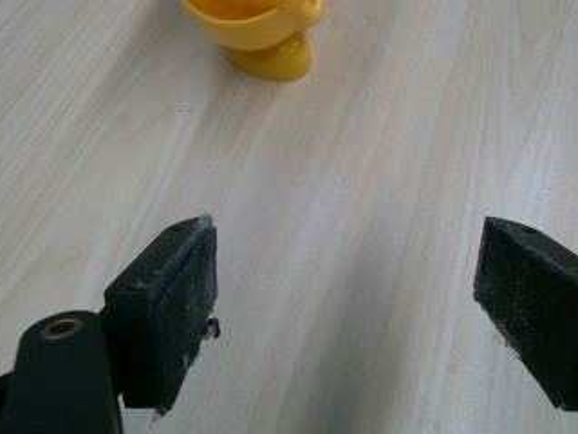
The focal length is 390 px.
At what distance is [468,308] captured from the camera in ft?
0.513

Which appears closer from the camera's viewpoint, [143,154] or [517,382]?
[517,382]

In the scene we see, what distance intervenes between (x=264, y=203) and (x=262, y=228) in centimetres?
1.2

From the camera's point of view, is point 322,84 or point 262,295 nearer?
point 262,295

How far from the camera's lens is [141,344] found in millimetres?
70

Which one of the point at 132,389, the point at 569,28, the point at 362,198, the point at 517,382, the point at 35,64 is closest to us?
the point at 132,389

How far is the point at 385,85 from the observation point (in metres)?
0.199

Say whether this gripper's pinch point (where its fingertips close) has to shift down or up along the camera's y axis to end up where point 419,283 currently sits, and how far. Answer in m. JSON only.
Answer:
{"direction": "down", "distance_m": 0.020}

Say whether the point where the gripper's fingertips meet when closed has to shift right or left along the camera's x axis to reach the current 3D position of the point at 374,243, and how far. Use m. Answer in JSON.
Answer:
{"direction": "right", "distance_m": 0.021}

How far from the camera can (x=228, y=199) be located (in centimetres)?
18.3

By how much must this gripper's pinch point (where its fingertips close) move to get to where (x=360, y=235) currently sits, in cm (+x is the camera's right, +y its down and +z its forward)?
(1.5, 0.1, 5.9)

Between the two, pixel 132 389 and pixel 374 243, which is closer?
pixel 132 389

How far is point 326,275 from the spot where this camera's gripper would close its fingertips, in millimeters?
57

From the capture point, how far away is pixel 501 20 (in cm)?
20.9

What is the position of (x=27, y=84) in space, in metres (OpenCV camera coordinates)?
(-0.141, -0.072, 0.219)

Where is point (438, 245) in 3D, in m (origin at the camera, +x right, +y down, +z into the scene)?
(0.065, 0.012, 0.167)

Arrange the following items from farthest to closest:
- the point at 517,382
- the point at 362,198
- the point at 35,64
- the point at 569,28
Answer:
1. the point at 35,64
2. the point at 569,28
3. the point at 362,198
4. the point at 517,382

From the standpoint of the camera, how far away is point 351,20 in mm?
217

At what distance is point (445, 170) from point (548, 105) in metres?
0.066

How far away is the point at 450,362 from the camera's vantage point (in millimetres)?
150

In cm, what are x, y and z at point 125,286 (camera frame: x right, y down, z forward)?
(-2.8, 1.2, 7.0)

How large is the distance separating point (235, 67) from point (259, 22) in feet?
0.201

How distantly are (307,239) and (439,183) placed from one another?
0.066m

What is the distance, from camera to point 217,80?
209 millimetres

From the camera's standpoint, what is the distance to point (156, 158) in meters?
0.195

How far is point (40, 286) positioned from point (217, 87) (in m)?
0.125

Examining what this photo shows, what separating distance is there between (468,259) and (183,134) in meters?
0.147
